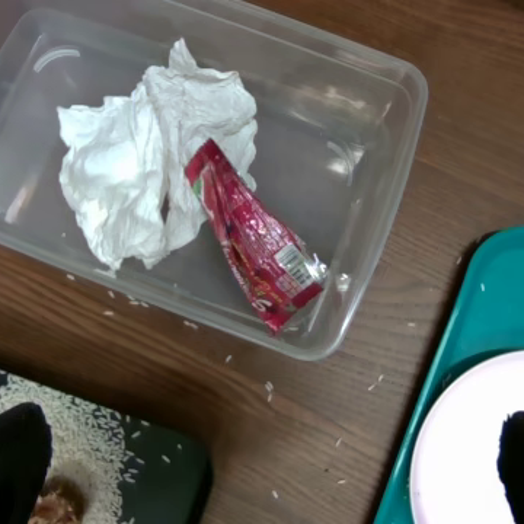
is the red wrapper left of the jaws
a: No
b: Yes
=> b
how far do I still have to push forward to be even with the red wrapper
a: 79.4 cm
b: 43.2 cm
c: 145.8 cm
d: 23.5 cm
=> d
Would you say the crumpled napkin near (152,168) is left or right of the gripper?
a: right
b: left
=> b
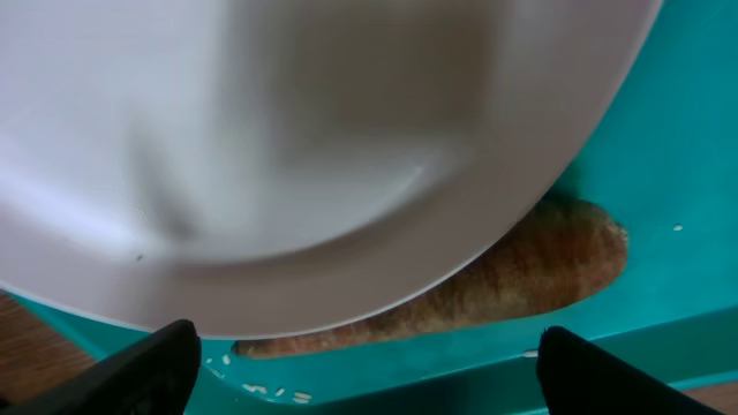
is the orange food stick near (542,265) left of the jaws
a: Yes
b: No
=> b
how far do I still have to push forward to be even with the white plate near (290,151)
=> 2.4 cm
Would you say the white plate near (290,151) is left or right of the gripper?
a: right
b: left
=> b
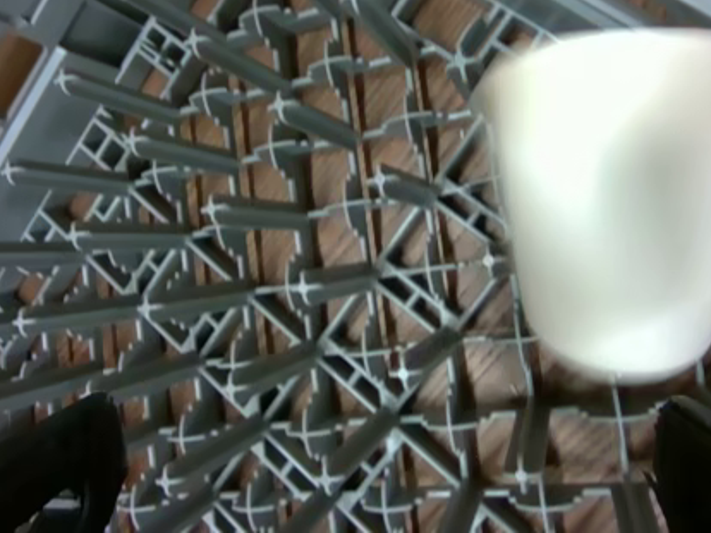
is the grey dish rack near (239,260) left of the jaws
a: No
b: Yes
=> b
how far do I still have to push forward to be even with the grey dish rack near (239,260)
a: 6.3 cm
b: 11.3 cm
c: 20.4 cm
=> c
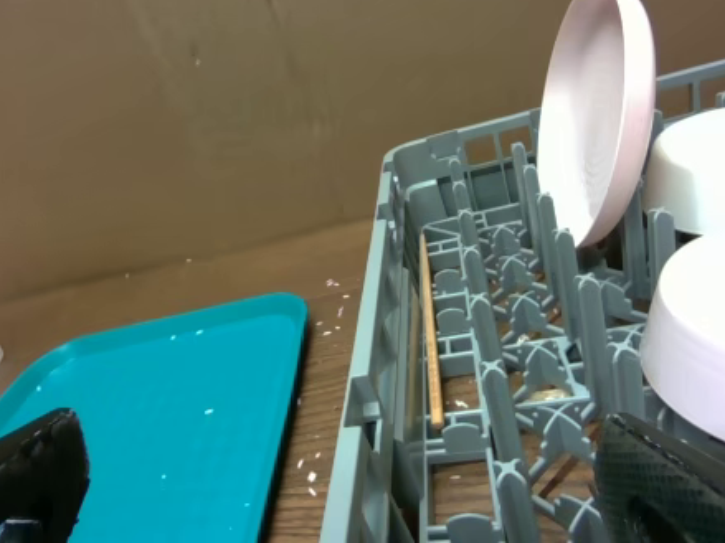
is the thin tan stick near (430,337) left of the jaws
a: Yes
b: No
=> b
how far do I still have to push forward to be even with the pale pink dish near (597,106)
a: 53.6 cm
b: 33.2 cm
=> b
